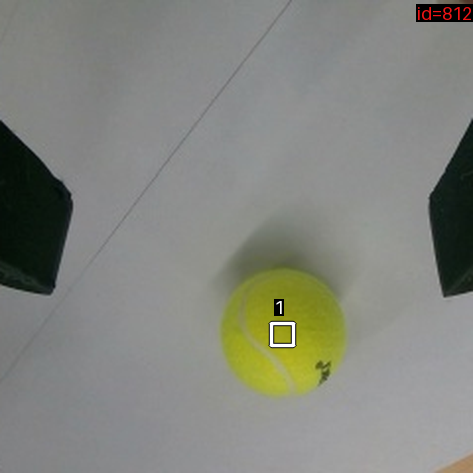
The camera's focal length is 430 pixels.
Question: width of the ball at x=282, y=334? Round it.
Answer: 6 centimeters or so.

